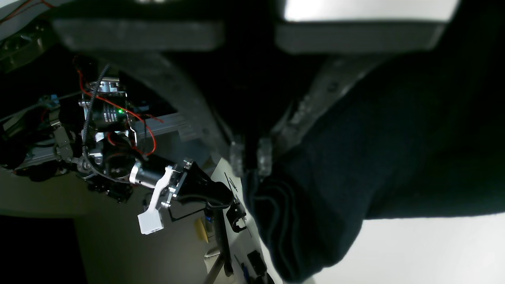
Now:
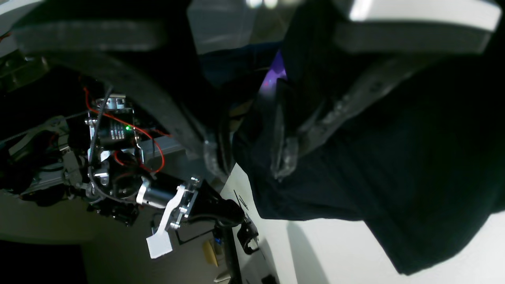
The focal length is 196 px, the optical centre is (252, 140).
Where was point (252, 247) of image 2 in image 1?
[240, 226]
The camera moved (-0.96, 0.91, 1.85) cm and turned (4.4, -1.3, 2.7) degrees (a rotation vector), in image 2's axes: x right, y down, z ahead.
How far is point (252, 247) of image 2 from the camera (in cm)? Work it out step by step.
Same point in image 1: (240, 226)
Lens distortion: too large to triangulate
Depth: about 66.9 cm
